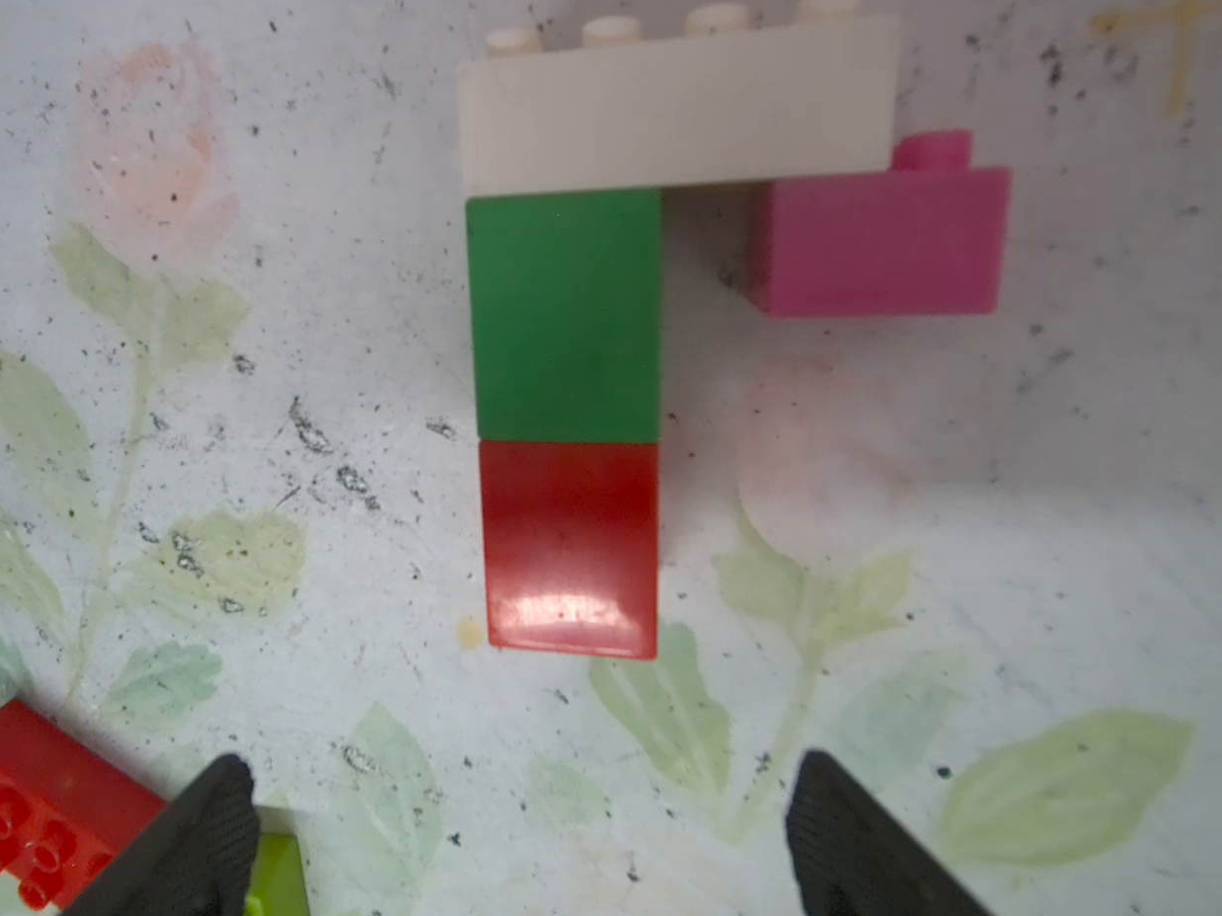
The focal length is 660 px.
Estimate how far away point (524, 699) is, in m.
0.164
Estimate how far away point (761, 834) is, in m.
0.159
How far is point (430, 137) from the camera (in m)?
0.138
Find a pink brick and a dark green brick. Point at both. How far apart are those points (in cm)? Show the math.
Pink brick: pixel (870, 244), depth ≈ 9.7 cm
Dark green brick: pixel (561, 252), depth ≈ 10.6 cm
Difference in the image plane ≈ 4.5 cm
Depth difference = 10.6 - 9.7 = 0.9 cm
Distance = √(difference in the image plane² + depth difference²) = √(4.5² + 0.9²) = 4.6 cm
